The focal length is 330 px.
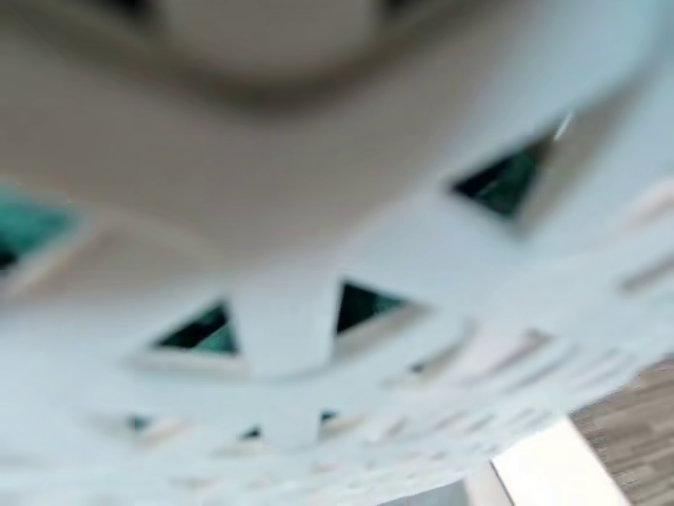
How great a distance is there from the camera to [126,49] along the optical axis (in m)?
0.032

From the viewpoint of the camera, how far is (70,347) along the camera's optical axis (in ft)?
0.142

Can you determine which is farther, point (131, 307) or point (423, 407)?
point (423, 407)

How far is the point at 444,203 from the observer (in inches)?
1.59

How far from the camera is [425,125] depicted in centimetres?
3.6

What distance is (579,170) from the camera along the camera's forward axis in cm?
4.2

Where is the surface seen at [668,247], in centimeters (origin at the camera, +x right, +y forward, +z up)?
(5.3, 5.0, 0.3)

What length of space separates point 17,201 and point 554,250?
8.1 cm

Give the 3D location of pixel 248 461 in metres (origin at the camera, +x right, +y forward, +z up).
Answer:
(-0.019, 0.086, -0.050)

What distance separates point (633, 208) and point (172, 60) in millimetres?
59

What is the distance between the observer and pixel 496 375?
71 mm

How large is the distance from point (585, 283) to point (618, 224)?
12 millimetres

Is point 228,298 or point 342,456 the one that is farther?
point 342,456

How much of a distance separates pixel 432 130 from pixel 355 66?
0.010 meters

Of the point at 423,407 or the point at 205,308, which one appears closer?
the point at 205,308

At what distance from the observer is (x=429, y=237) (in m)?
0.043

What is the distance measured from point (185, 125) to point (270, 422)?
2.15 inches

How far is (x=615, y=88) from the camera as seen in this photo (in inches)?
1.39

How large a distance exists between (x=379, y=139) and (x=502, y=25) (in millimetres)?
28

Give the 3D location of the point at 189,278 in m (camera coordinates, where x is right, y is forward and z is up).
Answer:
(-0.016, 0.042, -0.001)

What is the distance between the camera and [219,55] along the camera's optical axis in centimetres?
3.2
